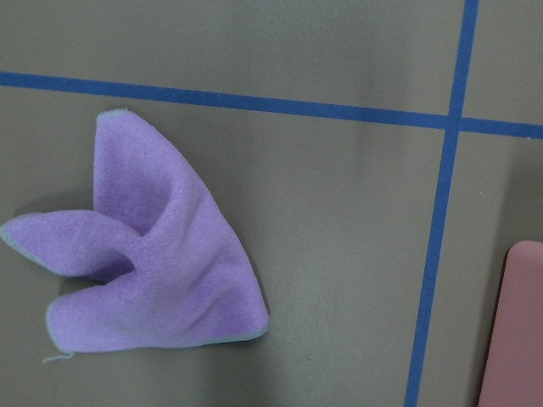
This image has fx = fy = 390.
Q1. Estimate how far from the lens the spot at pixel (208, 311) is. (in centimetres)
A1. Its depth is about 28.3 centimetres.

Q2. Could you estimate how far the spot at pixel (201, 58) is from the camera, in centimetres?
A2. Close to 28.6 centimetres.

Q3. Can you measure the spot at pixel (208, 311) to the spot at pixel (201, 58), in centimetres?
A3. Close to 18.4 centimetres.

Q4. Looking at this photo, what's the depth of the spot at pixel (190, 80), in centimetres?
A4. The camera is 28.8 centimetres from the spot at pixel (190, 80).

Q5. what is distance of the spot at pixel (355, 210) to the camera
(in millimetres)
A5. The depth is 296 millimetres.

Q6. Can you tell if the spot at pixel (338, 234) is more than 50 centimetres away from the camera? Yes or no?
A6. no

